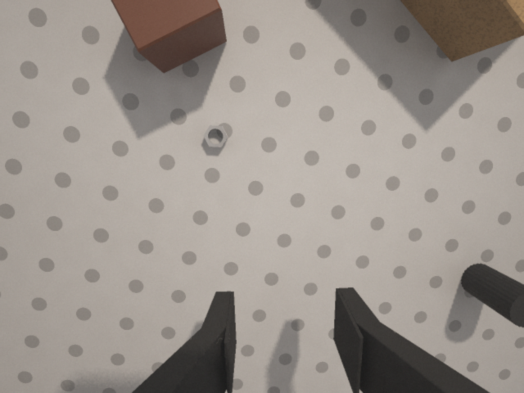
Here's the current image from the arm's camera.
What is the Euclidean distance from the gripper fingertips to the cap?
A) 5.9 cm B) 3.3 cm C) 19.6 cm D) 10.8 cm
D
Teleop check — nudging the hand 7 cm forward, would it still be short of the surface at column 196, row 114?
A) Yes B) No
B
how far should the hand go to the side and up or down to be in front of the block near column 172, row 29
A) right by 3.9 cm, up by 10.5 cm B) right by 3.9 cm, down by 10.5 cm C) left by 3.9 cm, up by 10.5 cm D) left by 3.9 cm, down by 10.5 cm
C
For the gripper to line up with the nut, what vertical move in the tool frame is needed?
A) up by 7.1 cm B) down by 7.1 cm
A
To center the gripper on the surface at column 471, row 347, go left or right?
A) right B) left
A
